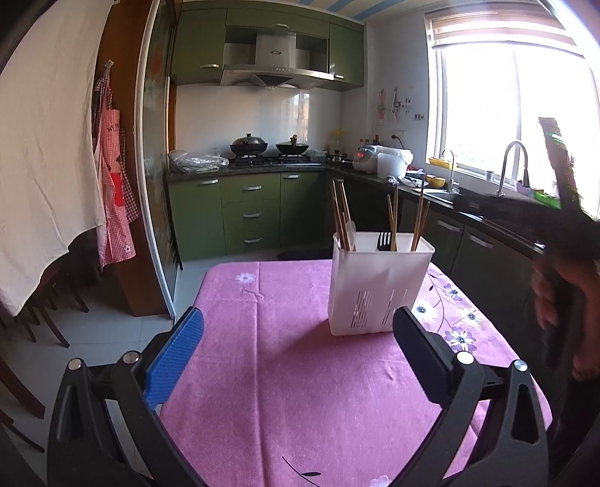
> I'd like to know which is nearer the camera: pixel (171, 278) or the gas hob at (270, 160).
Pixel (171, 278)
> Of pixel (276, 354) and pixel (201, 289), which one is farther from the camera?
Pixel (201, 289)
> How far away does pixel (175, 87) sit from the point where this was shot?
151.5 centimeters
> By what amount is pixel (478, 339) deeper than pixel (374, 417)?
9.2 centimeters
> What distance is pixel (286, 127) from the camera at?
210.6 centimeters
